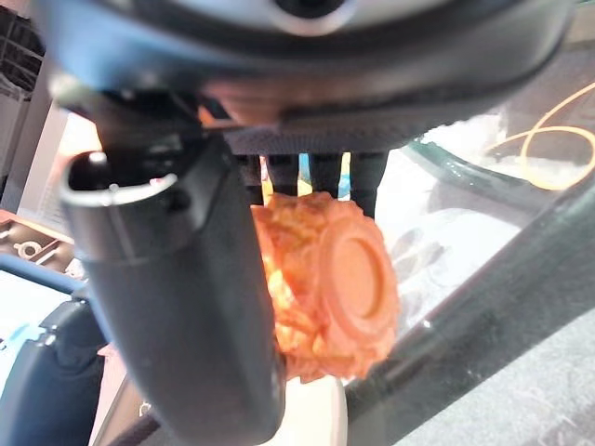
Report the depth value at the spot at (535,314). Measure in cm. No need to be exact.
~20 centimeters.

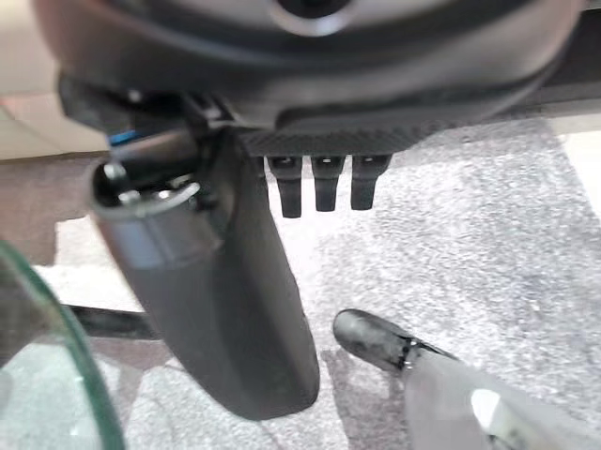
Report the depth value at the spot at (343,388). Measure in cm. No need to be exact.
~41 centimeters.

